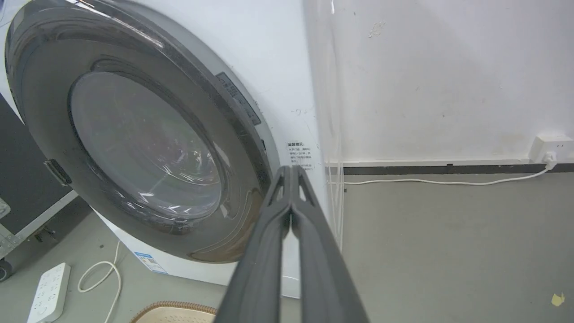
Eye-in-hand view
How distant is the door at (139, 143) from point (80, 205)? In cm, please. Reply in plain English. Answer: approx 122.1cm
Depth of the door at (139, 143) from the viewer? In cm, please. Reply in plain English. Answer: The door at (139, 143) sits about 41.9cm away.
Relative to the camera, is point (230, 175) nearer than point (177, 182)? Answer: yes
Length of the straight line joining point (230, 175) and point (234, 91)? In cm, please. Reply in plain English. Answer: It's about 11.5cm.
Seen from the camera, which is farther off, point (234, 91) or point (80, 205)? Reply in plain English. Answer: Point (80, 205), by depth.
